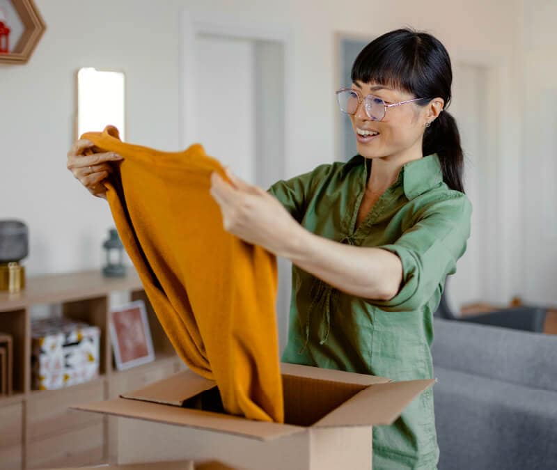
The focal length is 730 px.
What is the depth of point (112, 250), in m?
3.74
